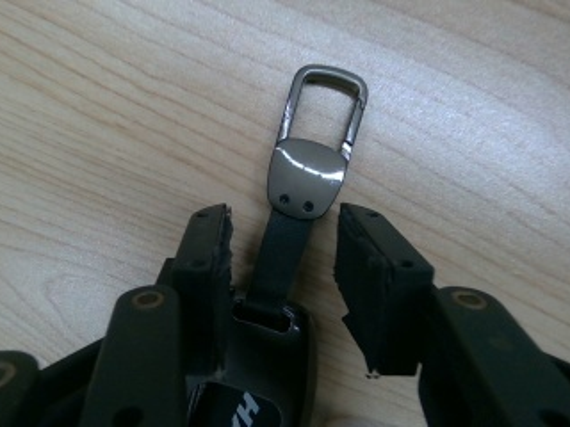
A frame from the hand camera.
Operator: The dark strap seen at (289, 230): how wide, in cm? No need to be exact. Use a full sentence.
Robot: The dark strap seen at (289, 230) measures 1 cm across.
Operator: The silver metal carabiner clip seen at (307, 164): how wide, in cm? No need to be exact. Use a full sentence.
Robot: The silver metal carabiner clip seen at (307, 164) measures 2 cm across.
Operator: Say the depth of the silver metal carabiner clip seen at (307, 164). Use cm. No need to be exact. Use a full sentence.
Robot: From the lens, the silver metal carabiner clip seen at (307, 164) is about 11 cm away.
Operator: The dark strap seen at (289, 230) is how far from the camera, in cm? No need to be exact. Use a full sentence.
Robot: In this image, the depth of the dark strap seen at (289, 230) is roughly 9 cm.
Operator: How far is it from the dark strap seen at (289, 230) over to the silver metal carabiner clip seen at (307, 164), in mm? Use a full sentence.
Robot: The direct distance between the dark strap seen at (289, 230) and the silver metal carabiner clip seen at (307, 164) works out to 21 mm.
